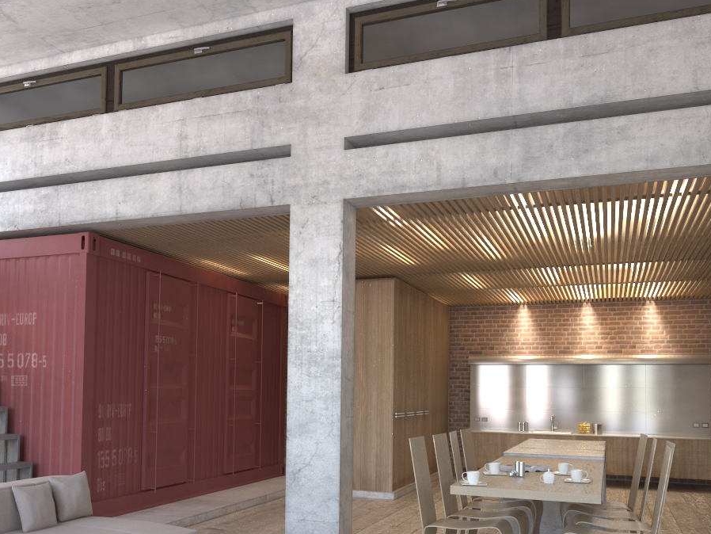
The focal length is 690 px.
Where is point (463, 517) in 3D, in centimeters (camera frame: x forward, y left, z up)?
(592, -96, -221)

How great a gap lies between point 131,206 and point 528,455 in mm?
4823

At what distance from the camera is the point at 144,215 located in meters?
7.09

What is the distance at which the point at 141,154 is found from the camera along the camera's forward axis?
7223 millimetres

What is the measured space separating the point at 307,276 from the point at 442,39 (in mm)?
2362

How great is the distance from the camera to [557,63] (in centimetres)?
590

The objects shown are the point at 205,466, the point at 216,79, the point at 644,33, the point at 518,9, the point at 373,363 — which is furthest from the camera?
the point at 373,363

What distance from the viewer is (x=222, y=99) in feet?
22.9

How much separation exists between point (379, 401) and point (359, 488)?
4.30 ft

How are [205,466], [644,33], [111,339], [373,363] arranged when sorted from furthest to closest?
1. [373,363]
2. [205,466]
3. [111,339]
4. [644,33]

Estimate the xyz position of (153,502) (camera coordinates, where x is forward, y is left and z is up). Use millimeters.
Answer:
(8077, 2449, -2843)

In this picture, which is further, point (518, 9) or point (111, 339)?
point (111, 339)

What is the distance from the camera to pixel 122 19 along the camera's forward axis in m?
7.13

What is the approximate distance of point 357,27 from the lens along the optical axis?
668 centimetres

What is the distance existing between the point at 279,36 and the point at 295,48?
0.28m

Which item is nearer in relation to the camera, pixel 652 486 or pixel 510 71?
pixel 510 71

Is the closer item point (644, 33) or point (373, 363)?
point (644, 33)

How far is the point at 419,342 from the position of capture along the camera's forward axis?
37.5 ft

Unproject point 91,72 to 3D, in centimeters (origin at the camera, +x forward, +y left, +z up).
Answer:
(771, 282, 205)

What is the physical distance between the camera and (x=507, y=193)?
20.2ft

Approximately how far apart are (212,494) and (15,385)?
119 inches

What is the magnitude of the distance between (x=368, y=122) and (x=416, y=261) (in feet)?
10.6

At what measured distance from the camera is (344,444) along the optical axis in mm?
6069
